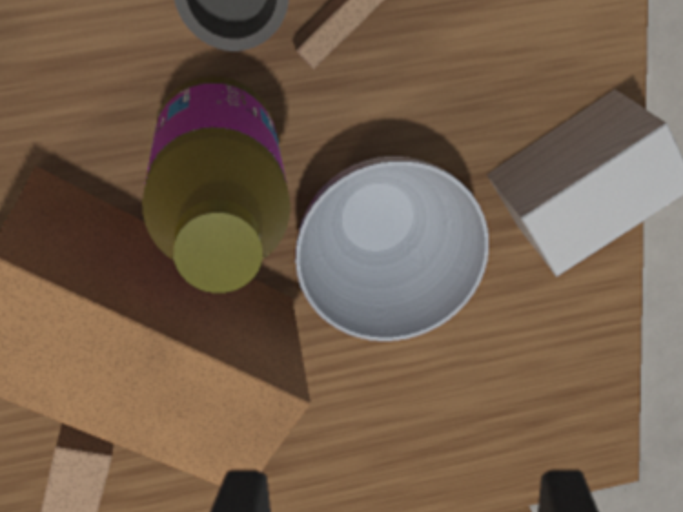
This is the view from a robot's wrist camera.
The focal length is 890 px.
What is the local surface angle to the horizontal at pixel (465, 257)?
70°
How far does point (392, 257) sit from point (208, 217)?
179 mm
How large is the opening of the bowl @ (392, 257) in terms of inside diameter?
89 mm
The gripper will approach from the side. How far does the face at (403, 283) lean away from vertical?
36°
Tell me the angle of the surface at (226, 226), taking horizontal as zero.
1°
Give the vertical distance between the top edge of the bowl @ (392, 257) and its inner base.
47 mm
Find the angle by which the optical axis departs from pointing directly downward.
25°
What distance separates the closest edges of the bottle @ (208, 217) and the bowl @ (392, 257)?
17 mm
